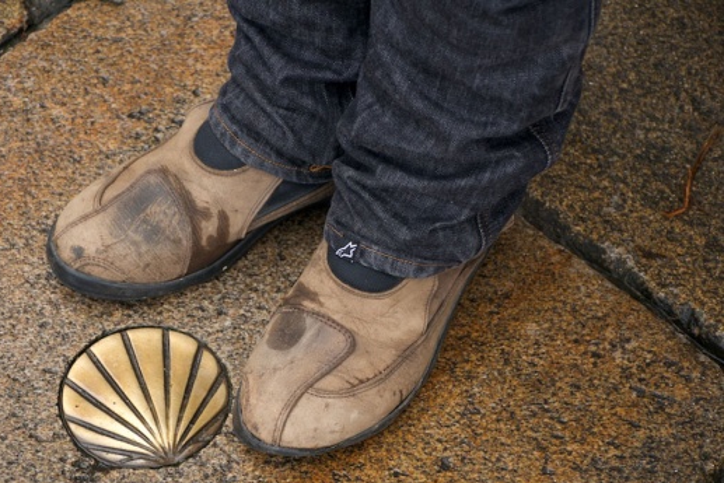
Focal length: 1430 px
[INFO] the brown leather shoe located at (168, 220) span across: 4.0 inches
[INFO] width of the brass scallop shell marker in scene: 4.9 inches
